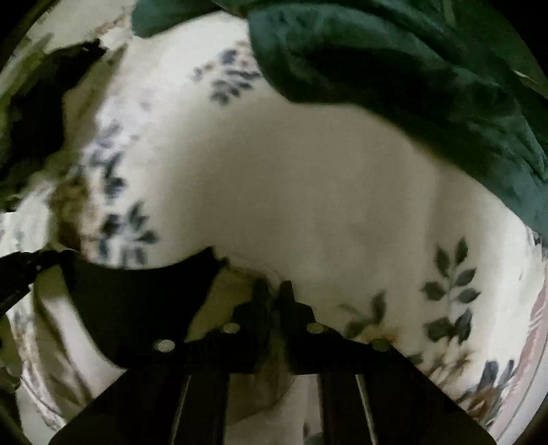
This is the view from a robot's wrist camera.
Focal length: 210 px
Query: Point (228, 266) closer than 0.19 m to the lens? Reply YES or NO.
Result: YES
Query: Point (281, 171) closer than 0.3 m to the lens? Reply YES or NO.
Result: YES
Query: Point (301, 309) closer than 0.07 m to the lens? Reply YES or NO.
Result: NO
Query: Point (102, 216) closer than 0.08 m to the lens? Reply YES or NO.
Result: NO
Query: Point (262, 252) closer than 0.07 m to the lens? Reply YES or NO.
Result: NO
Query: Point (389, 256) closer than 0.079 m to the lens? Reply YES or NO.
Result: NO
